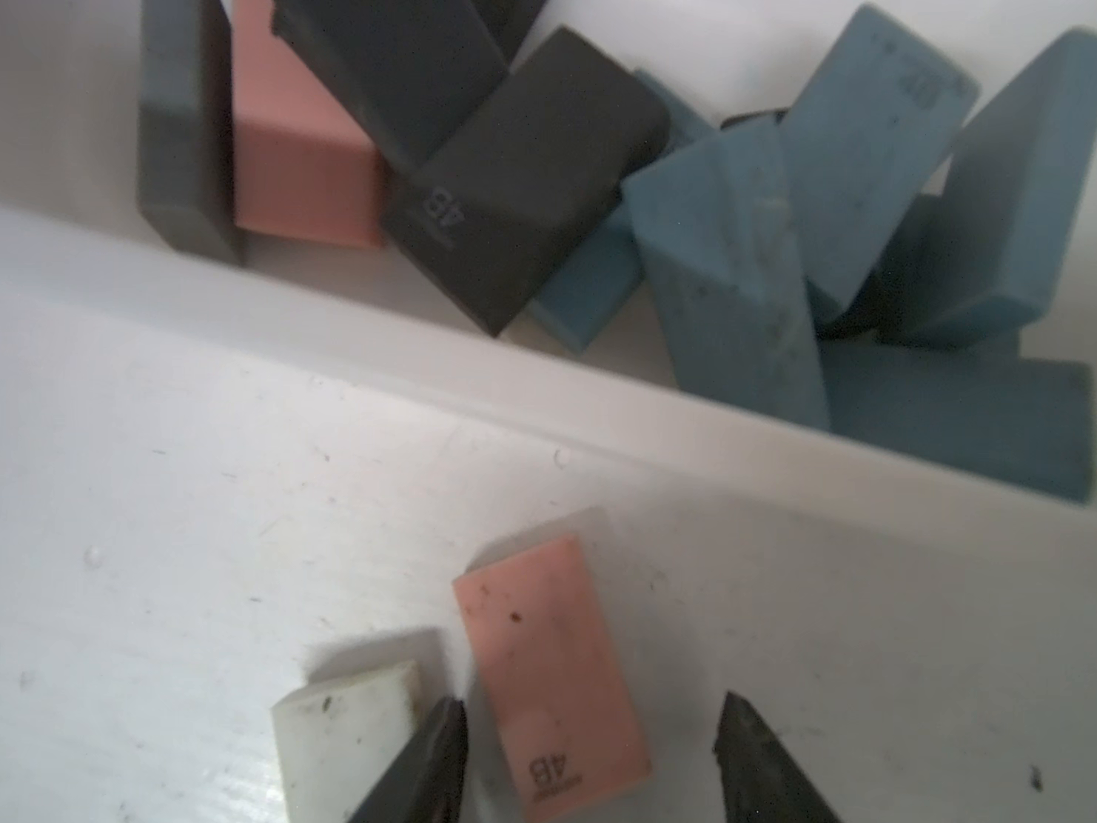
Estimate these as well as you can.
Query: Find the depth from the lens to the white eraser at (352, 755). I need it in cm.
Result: 9.1
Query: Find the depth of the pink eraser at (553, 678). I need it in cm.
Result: 9.3
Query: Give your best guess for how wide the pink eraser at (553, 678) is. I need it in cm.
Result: 2.5
